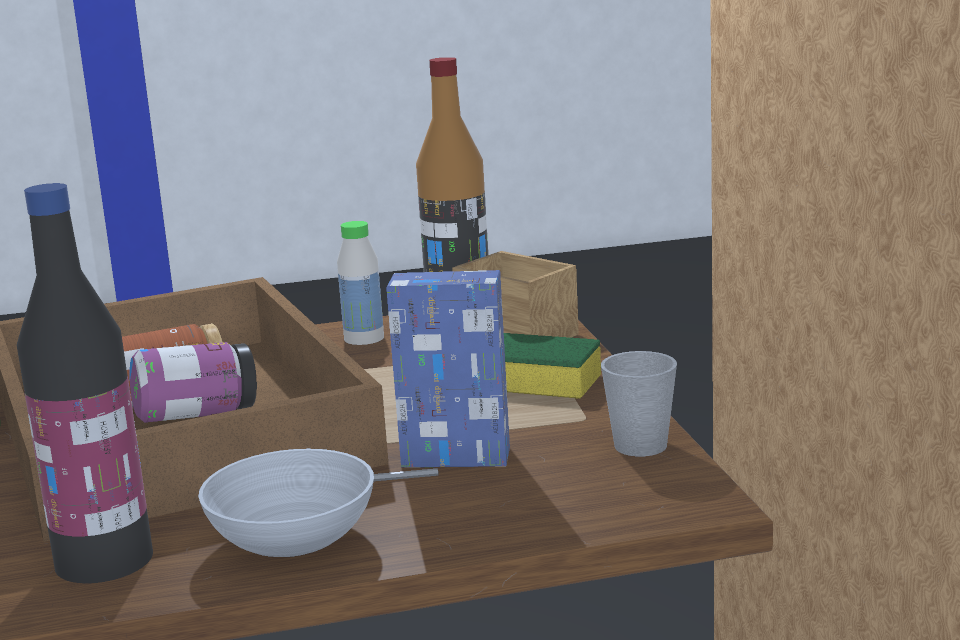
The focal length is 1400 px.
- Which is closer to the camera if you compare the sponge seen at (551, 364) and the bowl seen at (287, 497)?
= bowl
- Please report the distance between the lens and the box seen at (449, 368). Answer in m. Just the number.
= 1.21
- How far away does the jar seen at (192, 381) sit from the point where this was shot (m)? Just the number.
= 1.33
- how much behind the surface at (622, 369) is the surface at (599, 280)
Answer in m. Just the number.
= 2.88
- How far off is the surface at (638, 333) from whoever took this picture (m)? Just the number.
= 3.67
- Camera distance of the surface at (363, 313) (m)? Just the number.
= 1.56
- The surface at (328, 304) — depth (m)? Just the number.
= 4.07
